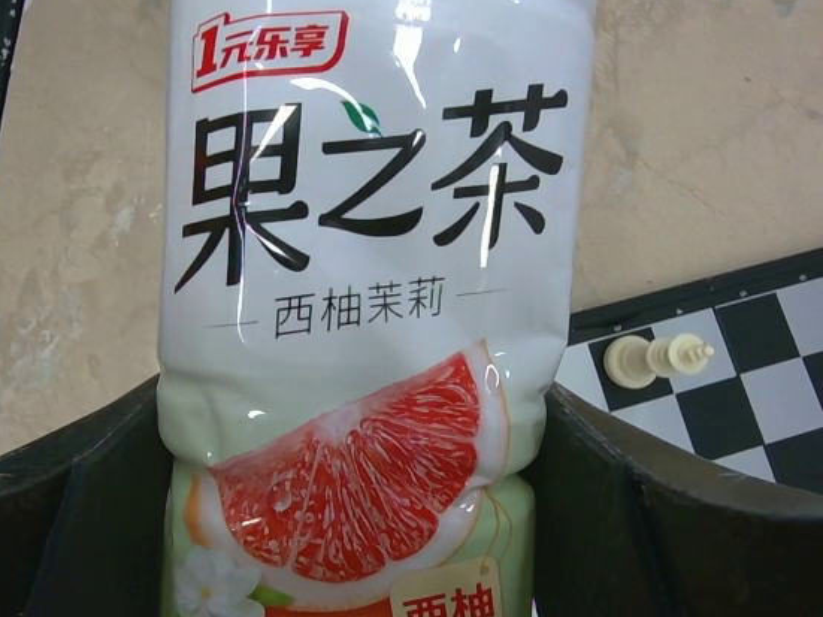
Q1. If the image is rotated 180 degrees, which side of the pawn does the grapefruit-label bottle @ (x=380, y=93) end up on: right or left?
a) left
b) right
A1. b

Q2. If the wrist rolled 180 degrees so the camera is upside down, would the grapefruit-label bottle @ (x=380, y=93) show up to the right or left of the pawn?
a) right
b) left
A2. a

Q3. Poking the chessboard @ (x=749, y=414) so it moves toward the image's vertical centre line: left or right side?
a) left
b) right
A3. b

Q4. Which would a lidar pulse from the camera bounce back from later: the pawn or the grapefruit-label bottle @ (x=380, y=93)?
a) the pawn
b) the grapefruit-label bottle
A4. a

Q5. If a ripple spread out evenly in all directions from the camera, which object would it pass second, the grapefruit-label bottle @ (x=380, y=93) or the pawn?
a) the pawn
b) the grapefruit-label bottle
A5. a

Q6. With a gradient filter shading the lower part of the frame, which of the pawn or the grapefruit-label bottle @ (x=380, y=93) receives heavier shading?
a) the grapefruit-label bottle
b) the pawn
A6. b

